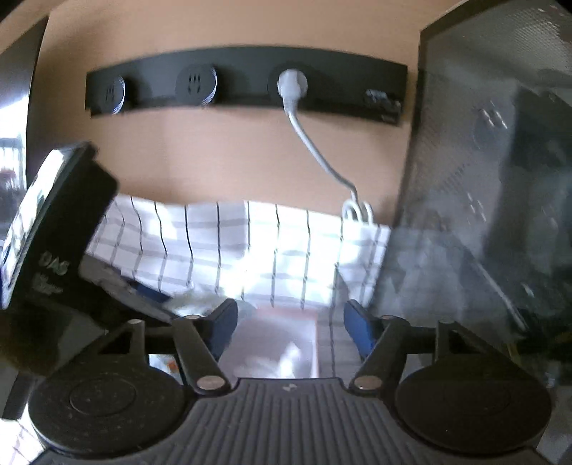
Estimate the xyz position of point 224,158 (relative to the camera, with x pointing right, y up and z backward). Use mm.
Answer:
(-90, 115, -346)

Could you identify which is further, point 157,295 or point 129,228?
point 129,228

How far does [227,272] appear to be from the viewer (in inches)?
15.92

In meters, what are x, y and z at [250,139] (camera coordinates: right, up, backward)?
(-0.053, 0.136, -0.332)

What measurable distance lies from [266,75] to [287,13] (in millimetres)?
95

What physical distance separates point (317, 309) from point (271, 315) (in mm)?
93

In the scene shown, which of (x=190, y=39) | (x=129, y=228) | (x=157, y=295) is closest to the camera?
(x=157, y=295)

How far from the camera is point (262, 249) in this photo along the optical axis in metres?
0.385

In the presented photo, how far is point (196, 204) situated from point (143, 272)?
0.143m

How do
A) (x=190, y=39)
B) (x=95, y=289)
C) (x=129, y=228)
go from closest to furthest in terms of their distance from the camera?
(x=95, y=289)
(x=190, y=39)
(x=129, y=228)

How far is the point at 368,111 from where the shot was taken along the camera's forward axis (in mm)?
295

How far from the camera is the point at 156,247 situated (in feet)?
1.260

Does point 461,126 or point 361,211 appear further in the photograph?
point 361,211

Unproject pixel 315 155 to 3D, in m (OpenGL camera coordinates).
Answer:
(0.026, 0.089, -0.261)

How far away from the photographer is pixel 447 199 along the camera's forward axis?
0.188 meters

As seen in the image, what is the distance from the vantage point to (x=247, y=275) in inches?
15.58

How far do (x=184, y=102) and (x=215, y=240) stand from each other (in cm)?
19.7

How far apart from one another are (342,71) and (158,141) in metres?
0.272

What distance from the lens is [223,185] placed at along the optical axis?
363 mm

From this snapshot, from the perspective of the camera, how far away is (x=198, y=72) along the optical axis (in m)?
0.268

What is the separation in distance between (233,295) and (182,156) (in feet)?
0.729

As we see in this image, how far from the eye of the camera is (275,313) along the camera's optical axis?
0.324 m

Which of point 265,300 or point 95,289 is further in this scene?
point 265,300
